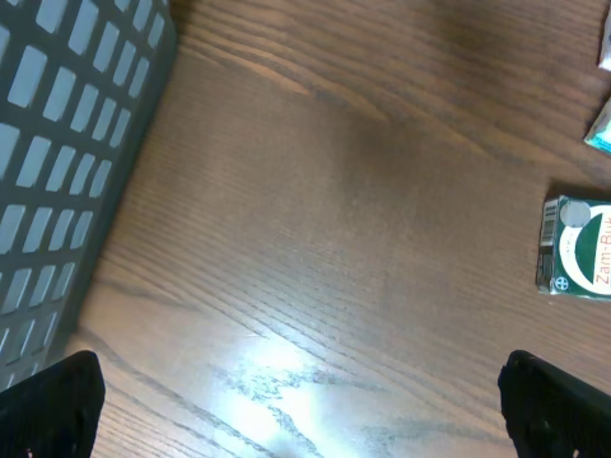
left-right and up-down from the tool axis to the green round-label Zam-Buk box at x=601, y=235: 191 millimetres right, then 44 millimetres down
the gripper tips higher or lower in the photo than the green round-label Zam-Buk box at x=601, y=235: lower
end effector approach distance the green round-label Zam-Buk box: 159 millimetres
